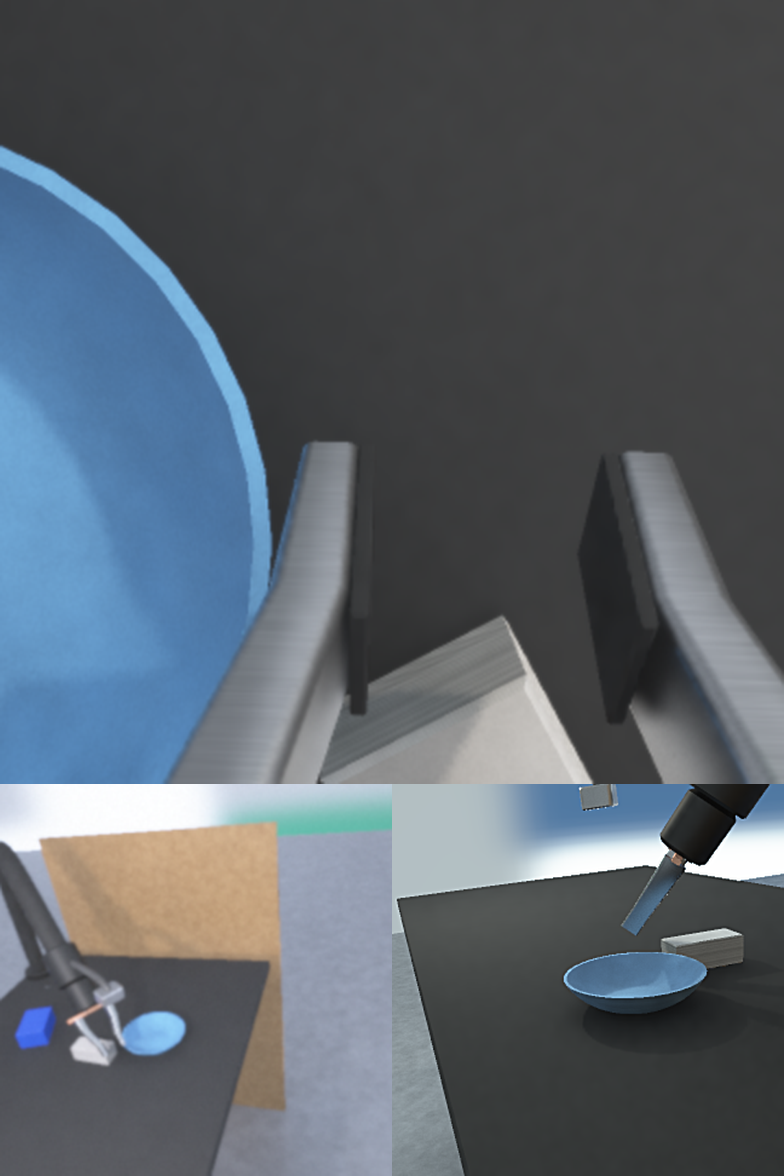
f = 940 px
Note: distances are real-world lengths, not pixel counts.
### dist pixel column 49, row 514 to pixel column 492, row 255? A rough figure will do. Don't use digits.
ten centimetres

### What's the spatial distance between pixel column 417, row 44 and pixel column 68, row 471? A rough figure will do. Don't use digits.
eleven centimetres

### what's the real distance pixel column 194, row 478 to pixel column 384, row 606
A rough figure will do. Don't use digits.
five centimetres

### Can you tell how far pixel column 49, row 514 is from the camera? A rough figure will do. Don't use digits.
eighteen centimetres

### Find the distance between pixel column 417, row 44 and the camera. A rough figure will do. Don't use digits.
eighteen centimetres

### What depth does the camera see pixel column 194, row 478 at? A rough figure will do. Don't use digits.
seventeen centimetres

### How far off is pixel column 68, row 471 from whoever took this picture? A rough figure will do. Don't use digits.
eighteen centimetres

